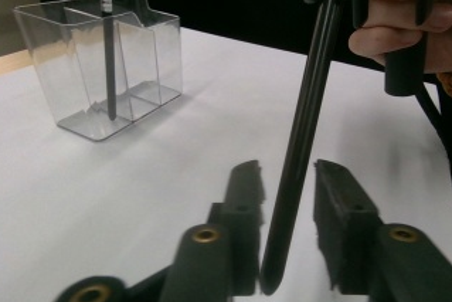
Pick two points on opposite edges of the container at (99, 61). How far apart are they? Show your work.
Physical span ≈ 13.0 cm
Opposite edges: (37, 76), (180, 57)
Span in the image = √((180 − 37)² + (76 − 57)²) = 144 px
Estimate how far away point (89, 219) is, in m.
0.208
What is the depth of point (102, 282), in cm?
6.0
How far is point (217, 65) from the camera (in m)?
0.435
